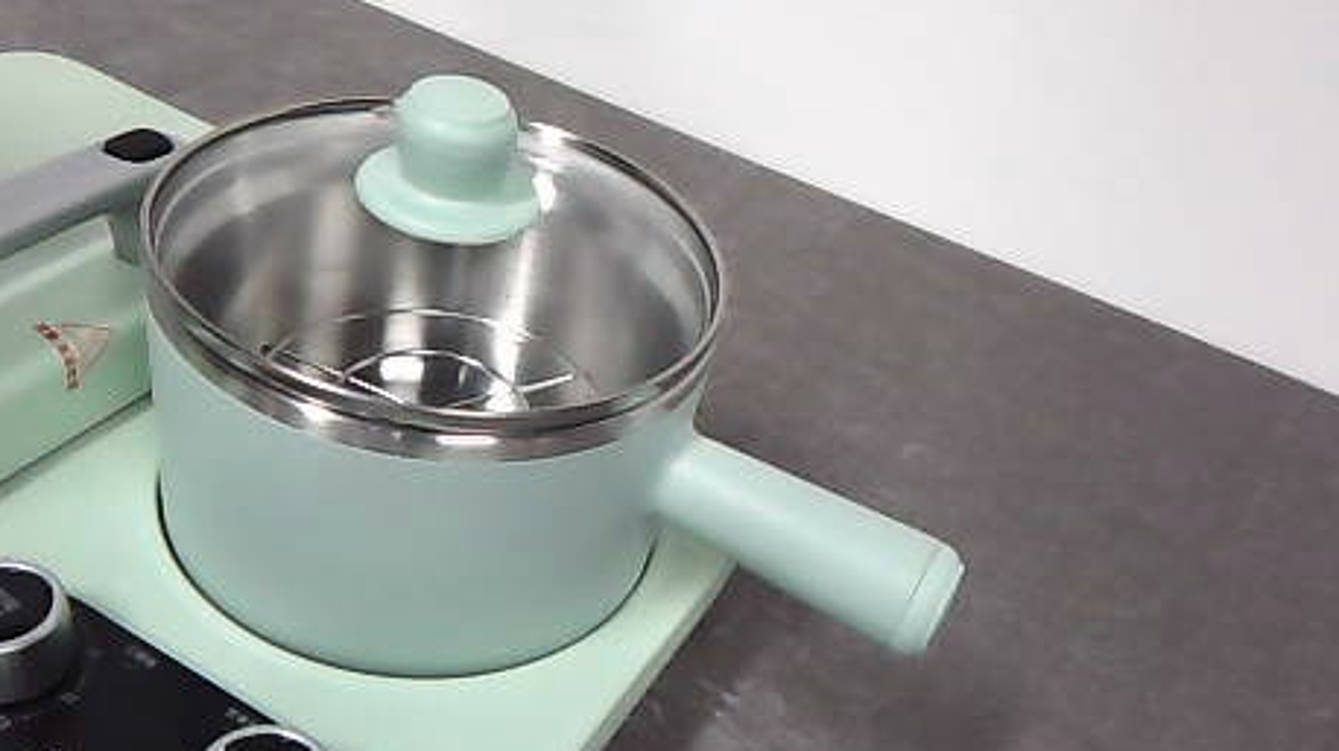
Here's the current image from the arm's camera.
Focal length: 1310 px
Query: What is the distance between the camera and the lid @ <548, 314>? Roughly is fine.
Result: It's roughly 0.40 m from the lens.
